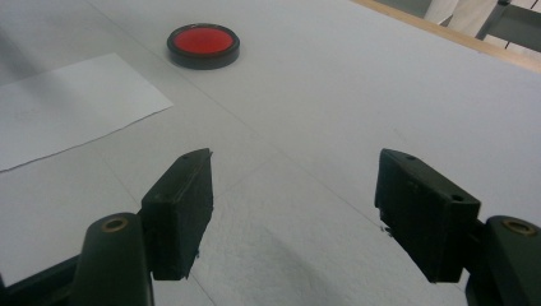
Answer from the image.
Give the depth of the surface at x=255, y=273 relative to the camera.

13.7 centimetres

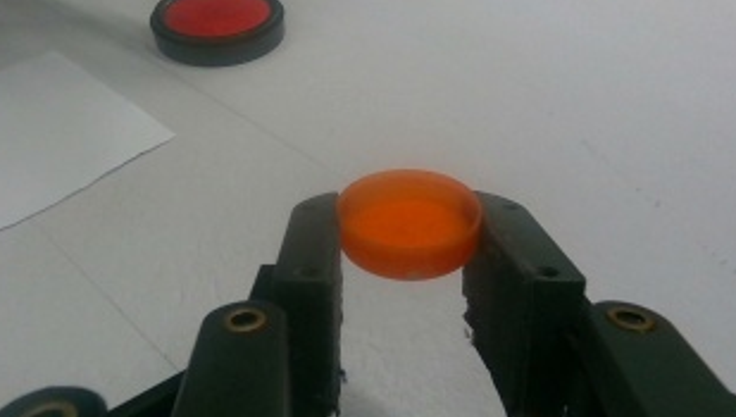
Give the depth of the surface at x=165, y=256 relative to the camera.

17.6 centimetres

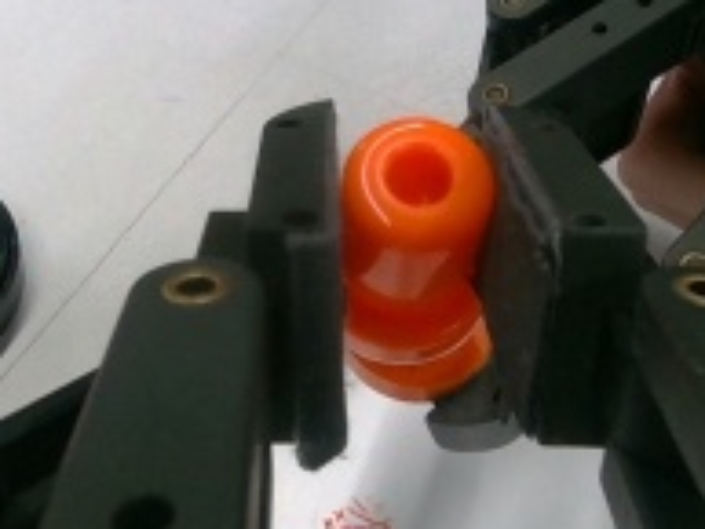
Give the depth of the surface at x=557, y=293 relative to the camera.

7.8 centimetres

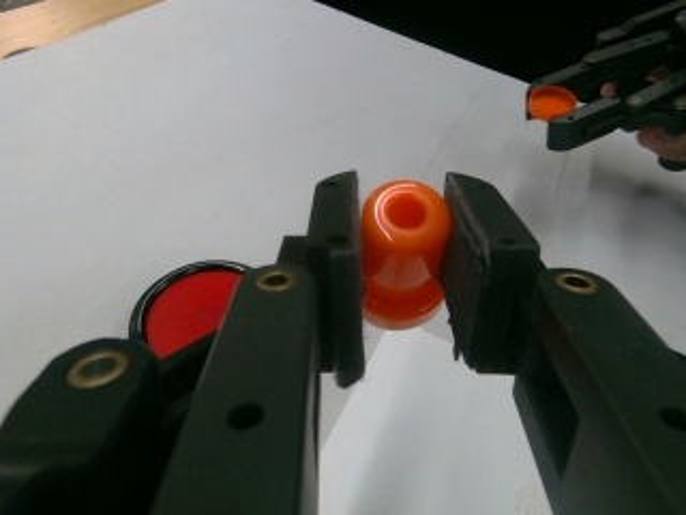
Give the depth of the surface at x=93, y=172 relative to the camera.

27.4 centimetres

